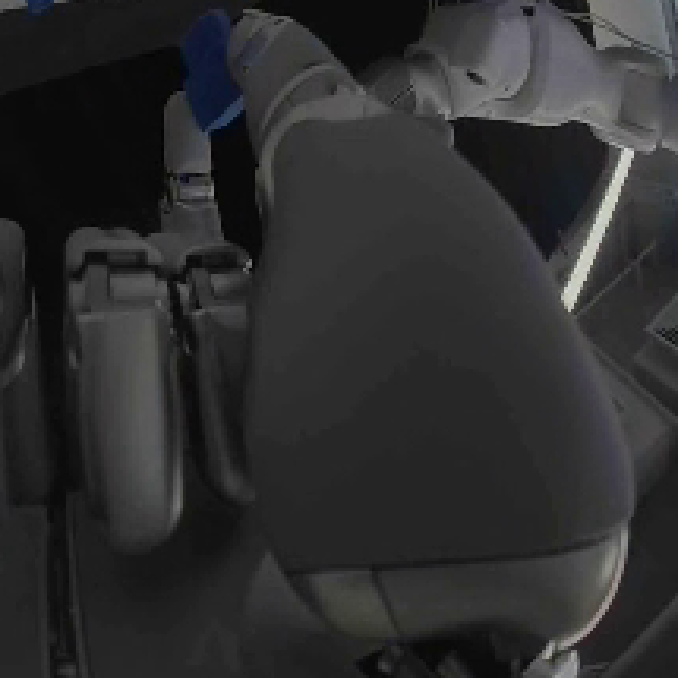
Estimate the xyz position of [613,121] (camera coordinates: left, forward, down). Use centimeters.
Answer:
(-37.3, 47.1, -20.4)

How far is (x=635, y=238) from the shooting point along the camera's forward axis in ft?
9.32

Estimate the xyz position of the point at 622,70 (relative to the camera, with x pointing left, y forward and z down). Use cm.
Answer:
(-38.7, 44.5, -25.1)

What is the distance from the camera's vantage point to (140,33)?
37.7 centimetres

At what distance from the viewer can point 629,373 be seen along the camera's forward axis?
7.525 ft

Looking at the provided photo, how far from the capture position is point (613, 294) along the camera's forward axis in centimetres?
272.6

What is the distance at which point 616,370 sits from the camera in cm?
233.3

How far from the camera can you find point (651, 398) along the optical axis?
2.13 m

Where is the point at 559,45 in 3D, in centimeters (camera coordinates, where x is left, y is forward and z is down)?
(-25.3, 38.5, -23.9)

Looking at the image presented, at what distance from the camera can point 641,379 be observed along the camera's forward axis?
222.7cm

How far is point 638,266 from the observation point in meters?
2.78

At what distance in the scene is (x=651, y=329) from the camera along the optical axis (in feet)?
7.98
